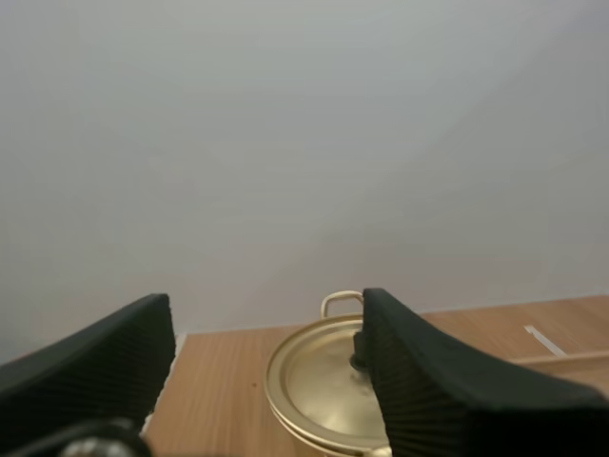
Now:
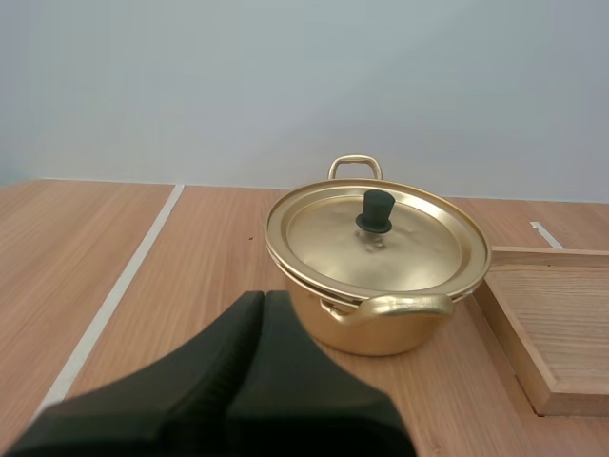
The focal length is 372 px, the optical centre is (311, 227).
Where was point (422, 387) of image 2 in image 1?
out of view
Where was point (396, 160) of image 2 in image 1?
[384, 285]
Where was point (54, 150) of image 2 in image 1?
[63, 317]
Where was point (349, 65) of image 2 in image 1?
[327, 210]
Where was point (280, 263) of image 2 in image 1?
[281, 419]
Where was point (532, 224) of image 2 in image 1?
[526, 329]
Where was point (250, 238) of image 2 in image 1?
[254, 384]
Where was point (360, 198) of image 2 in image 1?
[351, 334]
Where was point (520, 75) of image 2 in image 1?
[477, 198]
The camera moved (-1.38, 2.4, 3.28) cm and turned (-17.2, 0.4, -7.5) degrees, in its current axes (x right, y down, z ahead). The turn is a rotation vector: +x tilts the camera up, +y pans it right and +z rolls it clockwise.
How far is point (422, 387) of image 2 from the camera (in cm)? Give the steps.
Same point in image 1: out of view, so can't triangulate
Depth by eye ≈ 25.8 cm
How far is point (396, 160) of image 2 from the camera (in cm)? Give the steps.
Same point in image 1: (384, 285)
Lens distortion: small
Corrected for the turn = (384, 285) rotated by (17.2, -0.4, 7.5) degrees = (380, 182)
Disparity in y = 182 - 160 = 22 px
Pixels from centre = 182 - 227 = -45 px
Depth = (focal length × move down - pixels from centre × move ahead) / disparity = (372 × 2.4 - (-45) × 3.28) / 22 = (892.8 - (-147.6)) / 22 = 1040.4 / 22 = 47.3 cm
